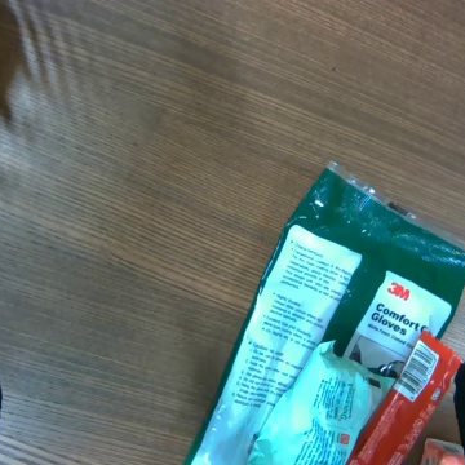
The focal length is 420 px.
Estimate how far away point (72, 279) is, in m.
0.257
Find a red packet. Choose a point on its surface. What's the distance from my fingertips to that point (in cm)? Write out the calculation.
Where the fingertips would meet: pixel (233, 382), depth ≈ 9.5 cm
Red packet: pixel (393, 432), depth ≈ 23.7 cm
Ahead = object depth - fingertip depth = 23.7 - 9.5 = 14.2 cm
Right of the fingertips ≈ 8.9 cm
Down from the fingertips ≈ 7.9 cm
Distance = √(ahead² + right² + down²) = √(14.2² + 8.9² + 7.9²) = 18.5 cm
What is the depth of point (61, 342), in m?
0.257
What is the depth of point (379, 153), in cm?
29.2
